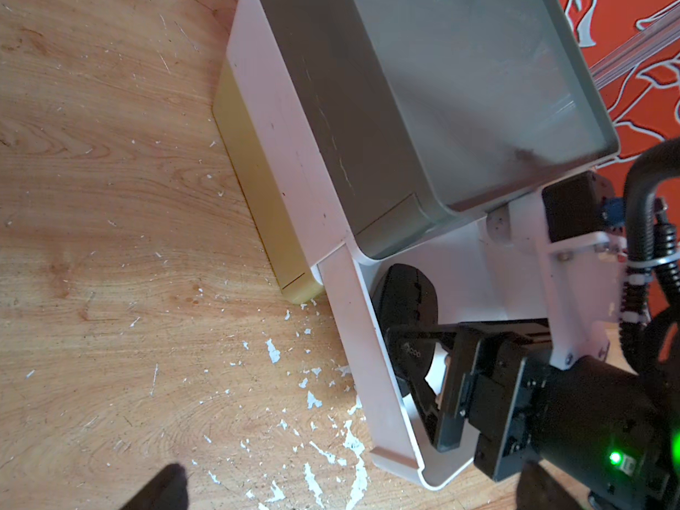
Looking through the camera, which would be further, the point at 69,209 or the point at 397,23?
the point at 69,209

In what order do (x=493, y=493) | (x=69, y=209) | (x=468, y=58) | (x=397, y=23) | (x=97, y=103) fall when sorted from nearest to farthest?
(x=397, y=23), (x=468, y=58), (x=69, y=209), (x=97, y=103), (x=493, y=493)

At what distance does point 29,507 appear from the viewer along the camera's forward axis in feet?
0.77

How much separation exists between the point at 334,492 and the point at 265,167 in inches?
10.56

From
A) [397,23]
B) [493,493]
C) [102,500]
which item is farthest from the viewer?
[493,493]

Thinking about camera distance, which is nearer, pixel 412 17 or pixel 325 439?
pixel 412 17

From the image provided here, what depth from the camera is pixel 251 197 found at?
0.34m

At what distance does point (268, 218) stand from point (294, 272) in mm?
50

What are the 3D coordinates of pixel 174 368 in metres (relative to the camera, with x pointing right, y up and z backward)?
(-0.130, -0.084, -0.292)

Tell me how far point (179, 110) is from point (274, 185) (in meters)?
0.13

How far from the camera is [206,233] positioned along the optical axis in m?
0.33

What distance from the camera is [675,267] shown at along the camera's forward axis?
153 millimetres

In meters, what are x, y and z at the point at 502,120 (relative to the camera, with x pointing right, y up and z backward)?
(0.094, 0.072, -0.214)

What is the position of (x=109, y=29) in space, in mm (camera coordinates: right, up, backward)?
(-203, 186, -342)

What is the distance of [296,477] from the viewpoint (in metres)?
0.31

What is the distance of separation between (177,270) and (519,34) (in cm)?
30.2

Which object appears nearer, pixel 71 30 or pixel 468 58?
pixel 468 58

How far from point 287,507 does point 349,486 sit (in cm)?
6.0

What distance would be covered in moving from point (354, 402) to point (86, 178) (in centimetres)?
29.1

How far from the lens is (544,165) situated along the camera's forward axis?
225 mm

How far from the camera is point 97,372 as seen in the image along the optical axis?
0.882 feet

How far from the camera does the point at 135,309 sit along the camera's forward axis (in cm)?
29.1

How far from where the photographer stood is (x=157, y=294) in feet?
0.99
